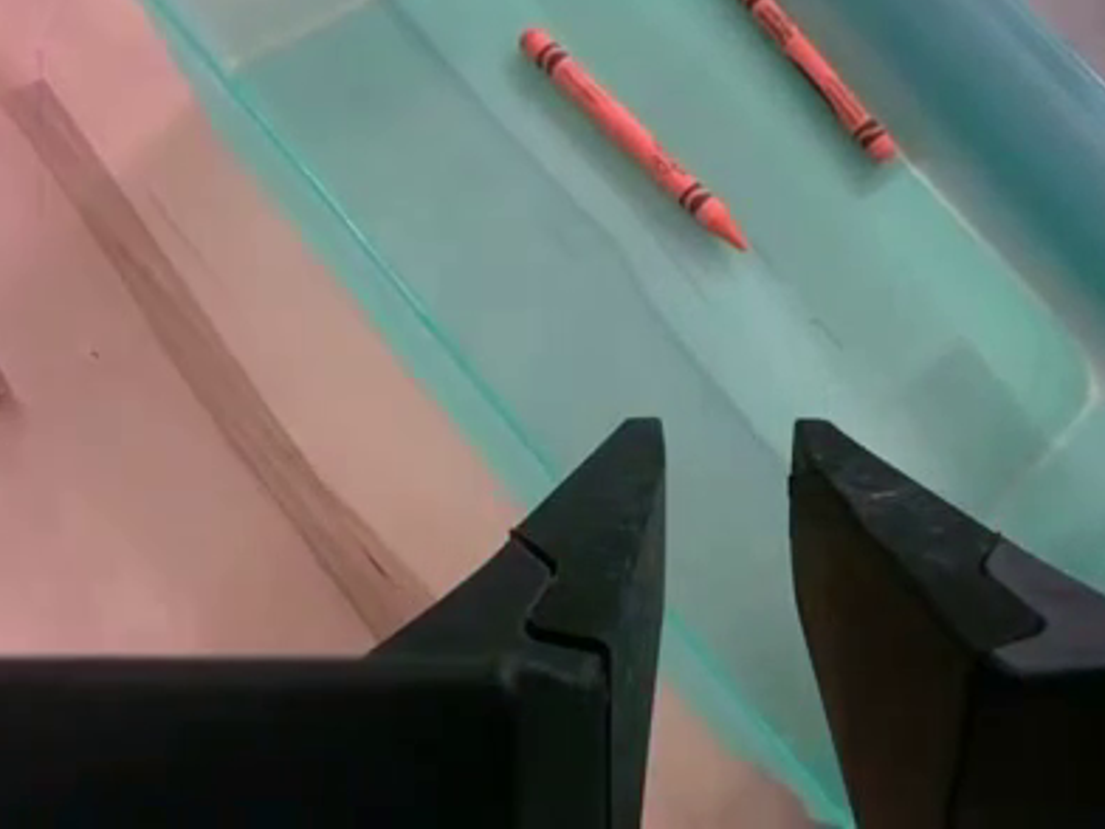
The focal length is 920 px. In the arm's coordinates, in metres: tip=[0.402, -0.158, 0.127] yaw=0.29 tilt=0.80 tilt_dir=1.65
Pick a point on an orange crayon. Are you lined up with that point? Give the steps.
Orange crayon: pixel (590, 97)
Spot straight below the gripper: (589, 602)
Error right in the image: about -0.006 m
Error up in the image: about 0.143 m
Image right, in the arm's axes = (cos(yaw), sin(yaw)) = (cos(0.29), sin(0.29)) = (0.958, 0.286)
Image up, in the arm's axes = (-sin(yaw), cos(yaw)) = (-0.286, 0.958)
Move = error right * image right + error up * image up = -0.006 * (0.958, 0.286) + 0.143 * (-0.286, 0.958) = (-0.047, 0.135) m
New position = tip + move = (0.402, -0.158) + (-0.047, 0.135) = (0.355, -0.023) m
Length of the move = sqrt((-0.047)^2 + 0.135^2) = 0.143 m
Lined up (within 0.02 m)? 0.143 >= 0.02, so no
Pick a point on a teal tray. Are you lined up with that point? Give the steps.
Teal tray: pixel (1004, 297)
Spot straight below the gripper: (589, 602)
Error right in the image: about 0.130 m
Error up in the image: about 0.098 m
Image right, in the arm's axes = (cos(yaw), sin(yaw)) = (cos(0.29), sin(0.29)) = (0.958, 0.286)
Image up, in the arm's axes = (-sin(yaw), cos(yaw)) = (-0.286, 0.958)
Move = error right * image right + error up * image up = 0.130 * (0.958, 0.286) + 0.098 * (-0.286, 0.958) = (0.097, 0.131) m
New position = tip + move = (0.402, -0.158) + (0.097, 0.131) = (0.499, -0.027) m
Length of the move = sqrt(0.097^2 + 0.131^2) = 0.163 m
Lined up (within 0.02 m)? 0.163 >= 0.02, so no
